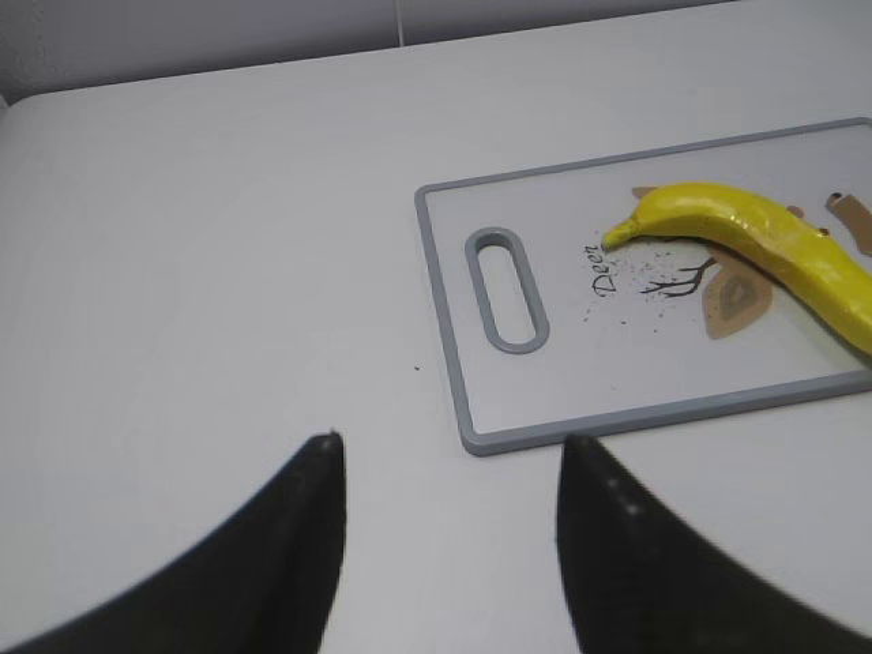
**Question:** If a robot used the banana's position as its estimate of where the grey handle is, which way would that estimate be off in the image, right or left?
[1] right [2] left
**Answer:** [1]

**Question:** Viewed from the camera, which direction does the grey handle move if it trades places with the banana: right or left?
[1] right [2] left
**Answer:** [1]

